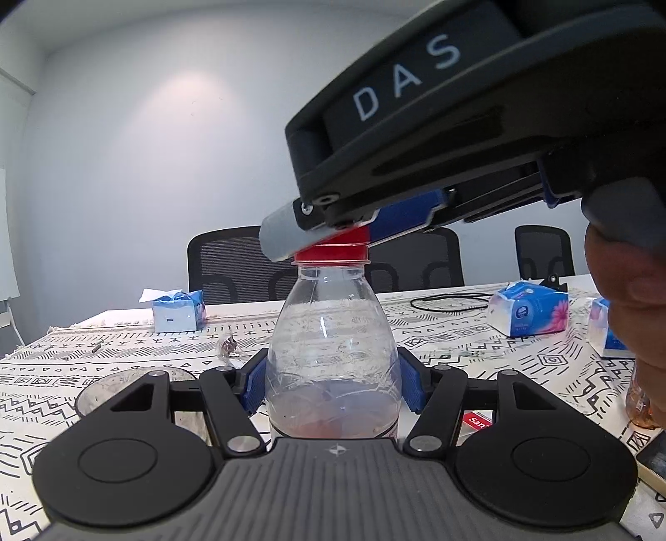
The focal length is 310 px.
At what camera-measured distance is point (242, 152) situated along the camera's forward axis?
1640 mm

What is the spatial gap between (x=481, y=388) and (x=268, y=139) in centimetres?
186.1

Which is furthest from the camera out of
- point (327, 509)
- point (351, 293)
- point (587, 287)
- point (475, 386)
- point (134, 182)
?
point (134, 182)

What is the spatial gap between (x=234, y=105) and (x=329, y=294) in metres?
1.942

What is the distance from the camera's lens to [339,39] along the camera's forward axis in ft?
5.503

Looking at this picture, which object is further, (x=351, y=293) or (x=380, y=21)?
(x=380, y=21)

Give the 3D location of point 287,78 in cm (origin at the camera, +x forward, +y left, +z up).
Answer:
(164.4, 30.2, 130.9)

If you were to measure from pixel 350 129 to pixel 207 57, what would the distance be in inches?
88.33

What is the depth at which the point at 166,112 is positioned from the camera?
1.503 meters

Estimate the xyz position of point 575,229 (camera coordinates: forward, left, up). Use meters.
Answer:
(2.077, -2.106, 0.474)

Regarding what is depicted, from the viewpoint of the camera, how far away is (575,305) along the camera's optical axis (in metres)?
0.619

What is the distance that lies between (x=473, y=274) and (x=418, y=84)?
2.075 metres

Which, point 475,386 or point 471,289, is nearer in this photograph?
point 475,386

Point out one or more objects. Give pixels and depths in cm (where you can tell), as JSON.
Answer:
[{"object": "clear glass cup", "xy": [100, 400]}, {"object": "blue flowered tissue pack", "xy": [528, 310], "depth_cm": 45.3}, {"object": "small crinkled wrapper", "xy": [228, 346], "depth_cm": 44.4}, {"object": "blue tissue box", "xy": [178, 311], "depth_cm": 59.6}, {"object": "clear plastic bottle", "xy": [333, 354]}]

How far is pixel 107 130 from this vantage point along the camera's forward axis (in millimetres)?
1407

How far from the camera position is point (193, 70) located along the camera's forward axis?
1.507 m

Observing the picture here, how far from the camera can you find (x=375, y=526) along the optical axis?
0.130 ft

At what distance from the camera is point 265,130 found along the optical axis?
165.5 cm
